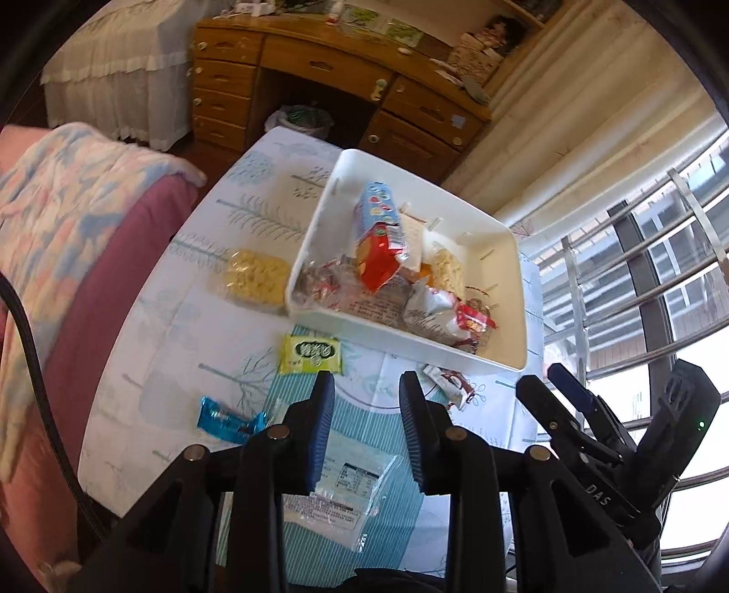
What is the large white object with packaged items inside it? It is an open white plastic bin.
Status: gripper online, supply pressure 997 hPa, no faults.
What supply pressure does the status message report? The reported supply pressure is 997 hPa.
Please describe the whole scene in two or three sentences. A black two-fingered gripper reaches over a pale patterned table that holds a white bin of packaged goods, with a few more packets lying loose around it. A bed with a pastel blanket is on the left, and a wooden desk with drawers stands behind the table. On the right there are cream curtains and a window with metal bars.
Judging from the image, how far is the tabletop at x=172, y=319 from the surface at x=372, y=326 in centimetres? 23.1
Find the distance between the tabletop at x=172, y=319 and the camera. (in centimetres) 27.4
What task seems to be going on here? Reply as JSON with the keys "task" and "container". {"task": "moving packaged items between the table and a bin", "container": "white bin"}
